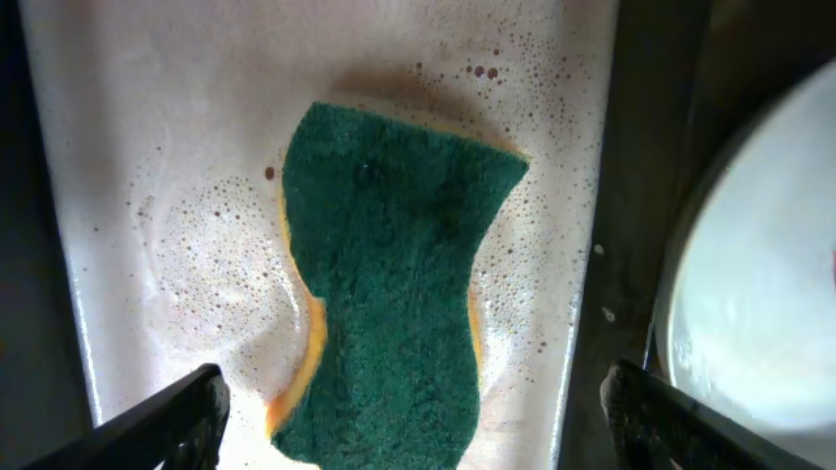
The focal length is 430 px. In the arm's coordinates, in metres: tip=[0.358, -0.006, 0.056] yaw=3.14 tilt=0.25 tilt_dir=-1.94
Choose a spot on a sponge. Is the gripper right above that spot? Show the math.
Sponge: at (392, 287)
Spot straight below the gripper: (406, 325)
Error right in the picture ≈ -0.004 m
Error up in the picture ≈ 0.012 m
Picture right, in the arm's axes = (cos(yaw), sin(yaw)) = (cos(3.14), sin(3.14)) = (-1.000, 0.002)
Picture up, in the arm's axes = (-sin(yaw), cos(yaw)) = (-0.002, -1.000)
Move = error right * picture right + error up * picture up = -0.004 * (-1.000, 0.002) + 0.012 * (-0.002, -1.000) = (0.004, -0.012) m
Goal = tip + move = (0.358, -0.006) + (0.004, -0.012) = (0.362, -0.018) m
Distance to move = sqrt(0.004^2 + (-0.012)^2) = 0.013 m
Lined up (within 0.02 m)? 0.013 < 0.02, so yes
